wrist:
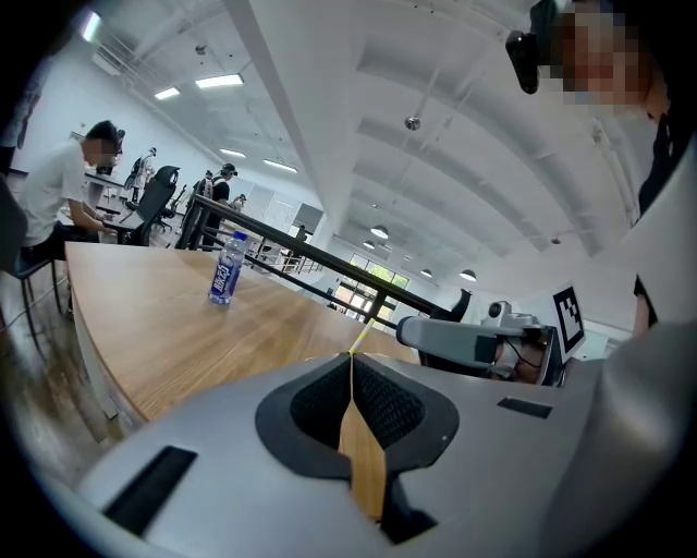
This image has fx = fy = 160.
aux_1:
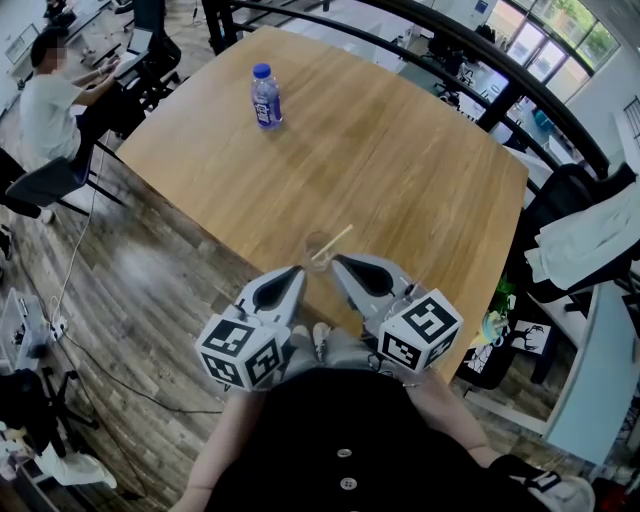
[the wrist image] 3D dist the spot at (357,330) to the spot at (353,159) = 4.42 meters
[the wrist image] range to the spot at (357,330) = 0.73 meters
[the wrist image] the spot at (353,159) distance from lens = 3.71 meters
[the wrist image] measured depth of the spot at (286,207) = 4.95 meters
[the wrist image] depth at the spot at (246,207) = 4.75 meters
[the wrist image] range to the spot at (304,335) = 0.48 meters
